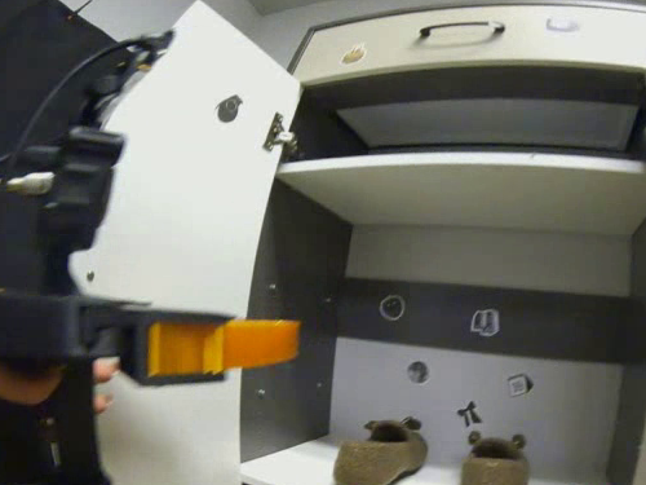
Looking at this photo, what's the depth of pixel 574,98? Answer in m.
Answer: The picture puts pixel 574,98 at a depth of 0.494 m.
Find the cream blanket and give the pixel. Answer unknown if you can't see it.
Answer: unknown
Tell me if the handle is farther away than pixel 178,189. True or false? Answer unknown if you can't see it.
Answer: True.
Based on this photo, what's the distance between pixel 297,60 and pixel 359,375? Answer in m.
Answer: From pixel 297,60 to pixel 359,375 it is 0.625 m.
